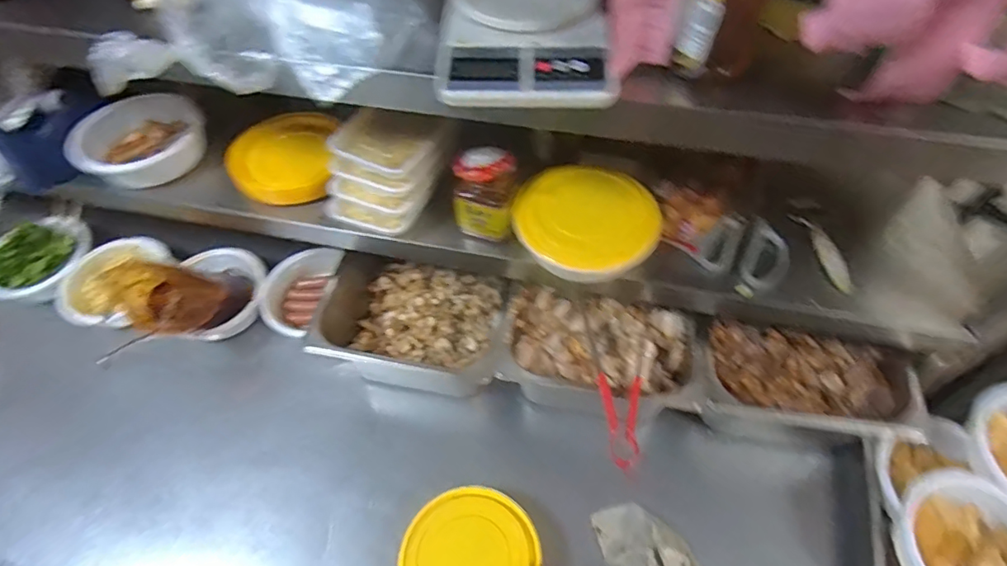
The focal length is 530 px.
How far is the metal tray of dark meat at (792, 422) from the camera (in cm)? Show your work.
Edges: (705, 390), (926, 406)
True size ≈ 29.0 cm
Size in pixels = √((926 - 705)² + (406 - 390)²) = 222 px
Depth = focal length × true size / size in pixels = 530 × 29.0 / 222 = 69.2 cm
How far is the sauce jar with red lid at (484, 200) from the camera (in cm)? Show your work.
Edges: (484, 146), (484, 240)
True size ≈ 11.7 cm
Size in pixels = 240 - 146 = 94 px
Depth = focal length × true size / size in pixels = 530 × 11.7 / 94 = 66.0 cm
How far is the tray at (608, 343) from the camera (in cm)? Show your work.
Edges: (508, 340), (697, 369)
True size ≈ 27.3 cm
Size in pixels = √((697 - 508)² + (369 - 340)²) = 191 px
Depth = focal length × true size / size in pixels = 530 × 27.3 / 191 = 75.8 cm
